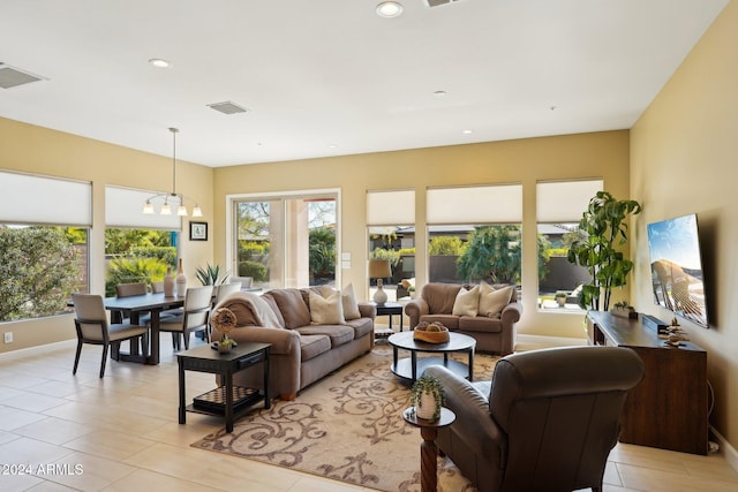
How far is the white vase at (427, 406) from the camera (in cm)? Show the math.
Opposite edges: (425, 391), (425, 420)
True span: about 14.0 cm
Span in the image = 420 - 391 = 29 px
Focal length: about 430 px
Distance = focal length * true span / span in the image = 430 * 14.0 / 29 = 207.6 cm
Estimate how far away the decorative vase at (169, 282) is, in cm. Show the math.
Opposite edges: (169, 267), (169, 297)
True span: about 40.8 cm
Span in the image = 297 - 267 = 30 px
Distance = focal length * true span / span in the image = 430 * 40.8 / 30 = 584.8 cm
